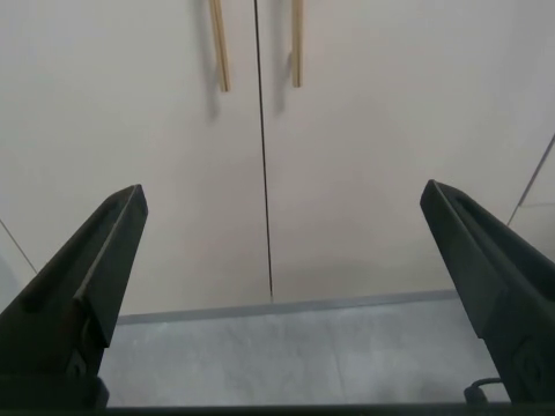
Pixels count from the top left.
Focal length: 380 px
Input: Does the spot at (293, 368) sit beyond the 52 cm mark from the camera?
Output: Yes
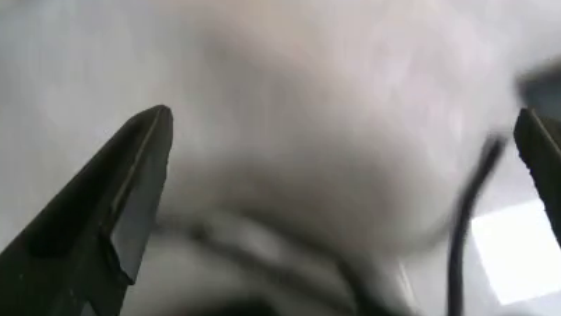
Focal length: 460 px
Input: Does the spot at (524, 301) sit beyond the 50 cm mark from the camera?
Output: Yes
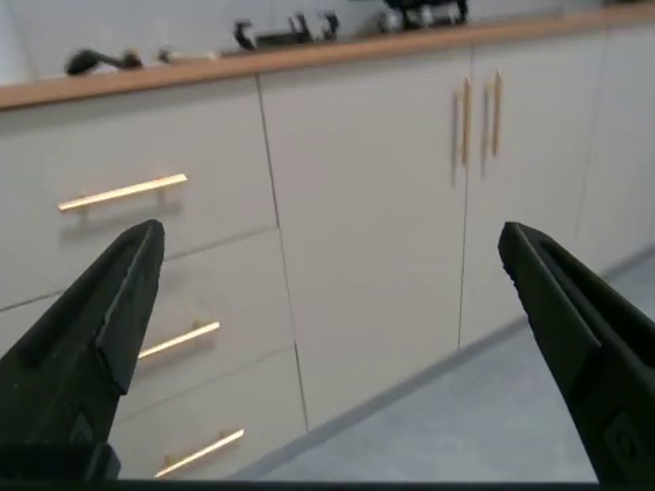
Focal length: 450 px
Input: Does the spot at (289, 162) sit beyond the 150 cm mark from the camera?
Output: No
